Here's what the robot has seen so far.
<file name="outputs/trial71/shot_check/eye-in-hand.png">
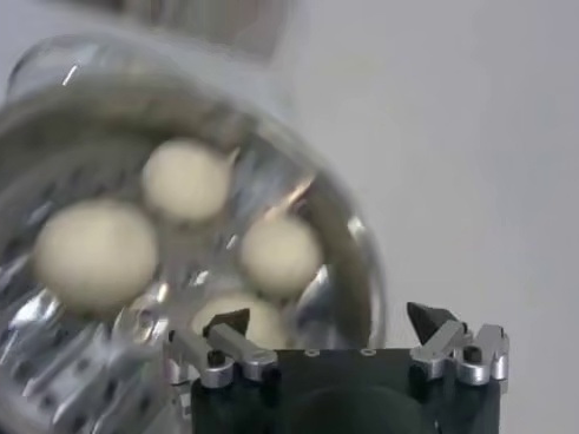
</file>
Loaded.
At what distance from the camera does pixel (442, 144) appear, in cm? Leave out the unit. 53.2
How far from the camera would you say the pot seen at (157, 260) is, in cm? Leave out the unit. 30.5
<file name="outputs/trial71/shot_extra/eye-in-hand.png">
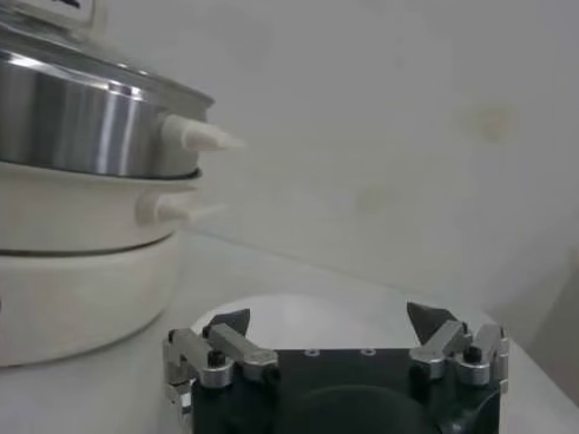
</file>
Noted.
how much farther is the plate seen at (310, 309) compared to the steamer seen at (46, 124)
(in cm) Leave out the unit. 21.4
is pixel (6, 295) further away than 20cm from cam Yes.
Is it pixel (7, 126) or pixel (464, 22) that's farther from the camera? pixel (464, 22)
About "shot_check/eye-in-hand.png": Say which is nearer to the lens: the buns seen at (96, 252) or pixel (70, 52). buns seen at (96, 252)
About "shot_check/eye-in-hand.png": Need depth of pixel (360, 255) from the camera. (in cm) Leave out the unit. 33.8
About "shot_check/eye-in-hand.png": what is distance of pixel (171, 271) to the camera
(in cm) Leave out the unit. 31.5
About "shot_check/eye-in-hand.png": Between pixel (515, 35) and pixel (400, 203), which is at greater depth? pixel (400, 203)
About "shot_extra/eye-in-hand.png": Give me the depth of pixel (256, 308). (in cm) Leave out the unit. 41.6
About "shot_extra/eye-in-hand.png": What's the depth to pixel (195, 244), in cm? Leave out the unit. 63.1
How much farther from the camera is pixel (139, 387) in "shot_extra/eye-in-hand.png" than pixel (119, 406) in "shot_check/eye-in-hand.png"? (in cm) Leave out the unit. 4.9
